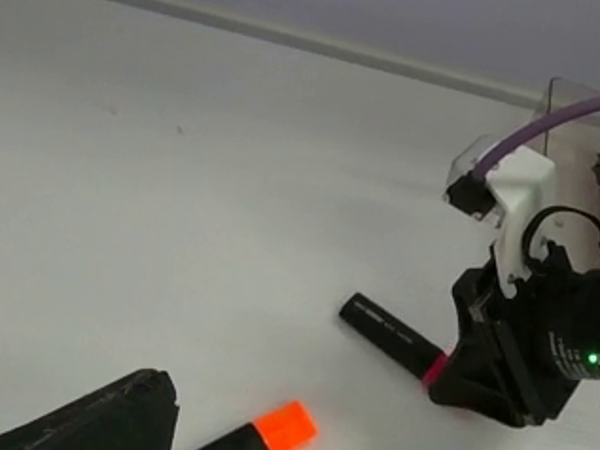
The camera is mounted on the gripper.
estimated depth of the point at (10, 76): 60.1 cm.
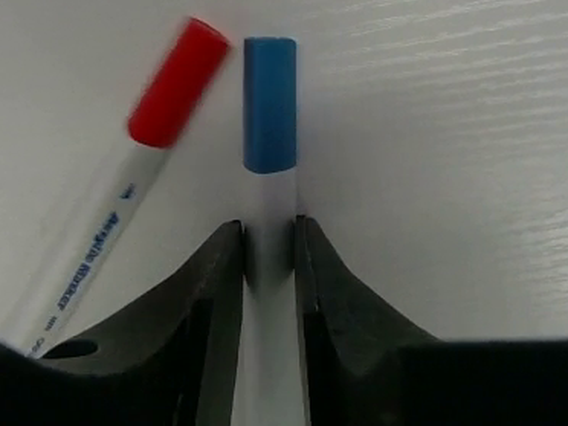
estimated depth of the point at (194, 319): 8.9 cm.
